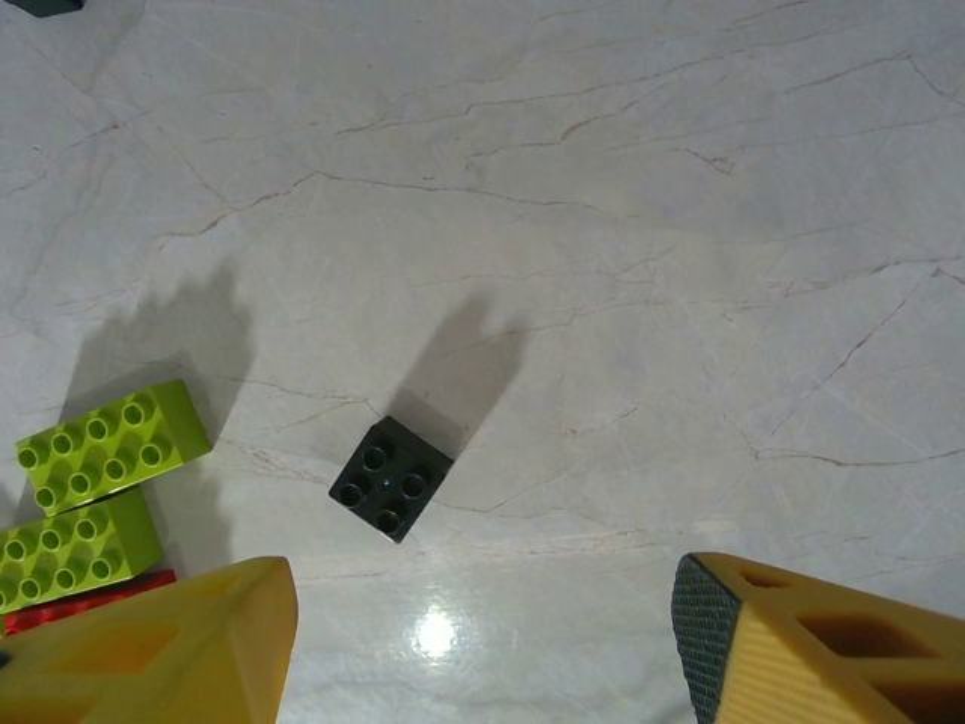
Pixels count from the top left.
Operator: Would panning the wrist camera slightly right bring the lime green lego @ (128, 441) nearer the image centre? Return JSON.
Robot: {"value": "no"}
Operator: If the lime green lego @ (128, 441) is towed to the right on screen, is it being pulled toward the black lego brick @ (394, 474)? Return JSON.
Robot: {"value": "yes"}
